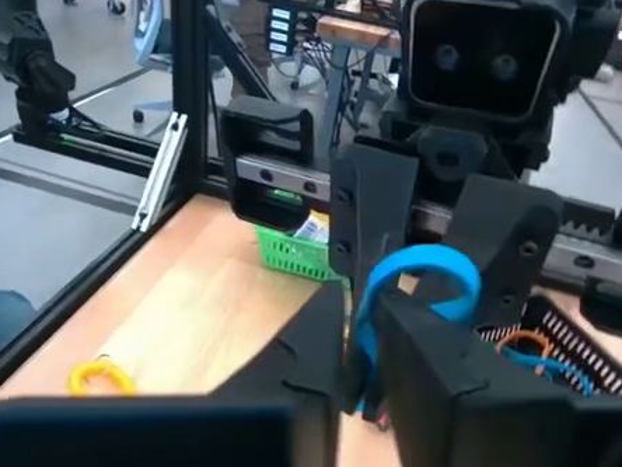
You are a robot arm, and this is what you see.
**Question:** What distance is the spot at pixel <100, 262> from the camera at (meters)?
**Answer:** It's 0.49m away.

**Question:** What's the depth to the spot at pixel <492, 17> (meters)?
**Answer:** The depth is 0.13m.

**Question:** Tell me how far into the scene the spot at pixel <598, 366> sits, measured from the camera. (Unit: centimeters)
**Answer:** The spot at pixel <598, 366> sits about 41cm away.

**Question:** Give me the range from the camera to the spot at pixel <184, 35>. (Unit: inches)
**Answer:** I'd say 20in.

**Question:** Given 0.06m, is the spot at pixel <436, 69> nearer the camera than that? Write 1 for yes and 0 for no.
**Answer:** 0

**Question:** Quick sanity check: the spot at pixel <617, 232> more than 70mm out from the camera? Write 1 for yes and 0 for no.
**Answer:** 1

